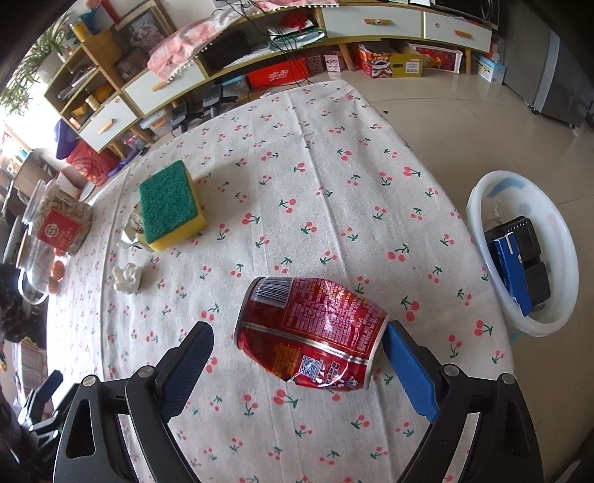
Query: Can you see whether the tiled floor at [464, 122] or pixel [129, 261] is farther from the camera?
A. the tiled floor at [464, 122]
B. pixel [129, 261]
Result: A
Query: From this vantage point, how far off is pixel [244, 346]?
A. 9.5 inches
B. 2.5 inches
C. 4.9 inches
Result: C
Query: Looking at this photo, what's the depth of pixel [412, 102]?
A. 25.3 inches
B. 44.7 inches
C. 79.2 inches
D. 140.3 inches
Result: A
Query: Depth to the crushed red can at [312, 330], please.
A. 4.8 inches
B. 2.3 inches
Result: A
Query: Out of pixel [124, 289] and pixel [415, 289], which one is the farther away?
A. pixel [415, 289]
B. pixel [124, 289]
Result: B
Query: What distance is pixel [310, 227] from the camera at?
A. 2.6 inches
B. 7.1 inches
C. 4.3 inches
D. 1.6 inches
Result: B
Query: Tell me the distance from the viewpoint to pixel [170, 285].
A. 7.7 inches
B. 5.1 inches
C. 2.3 inches
D. 3.4 inches
Result: A
